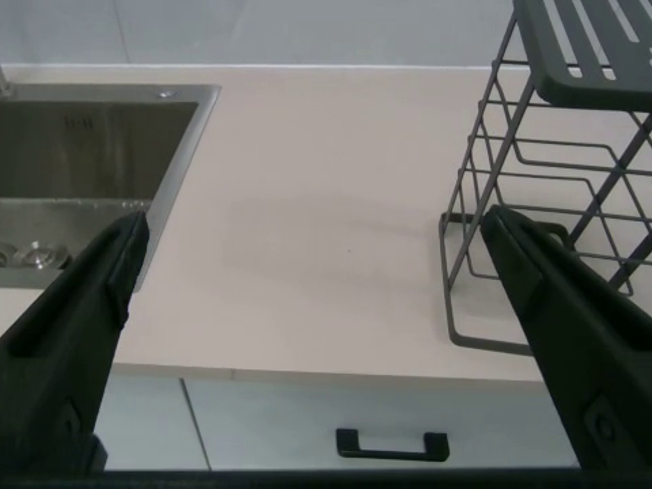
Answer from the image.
Estimate how far from the lens the spot at pixel (174, 196) is.
[A] 238 millimetres
[B] 451 millimetres
Answer: B
Estimate how far from the lens the spot at pixel (53, 353) is.
[A] 74 millimetres
[B] 40 millimetres
Answer: A
Estimate how far from the lens the spot at pixel (48, 174) is.
[A] 246 millimetres
[B] 1067 millimetres
[C] 401 millimetres
[D] 654 millimetres
Answer: D
Estimate how far from the lens the spot at pixel (59, 103) is.
[A] 394 millimetres
[B] 602 millimetres
Answer: B
Estimate how far from the lens the spot at pixel (241, 290) is.
[A] 255 millimetres
[B] 365 millimetres
[C] 178 millimetres
[D] 522 millimetres
Answer: B
Estimate how far from the lens the spot at pixel (444, 61) is.
[A] 419 millimetres
[B] 233 millimetres
[C] 754 millimetres
Answer: C
What's the distance to the spot at pixel (88, 351) from the camera position?
[A] 84 millimetres
[B] 40 millimetres
Answer: A
What's the 3D distance the spot at pixel (88, 351) to the spot at pixel (241, 290)?
[A] 282 millimetres
[B] 546 millimetres
Answer: A
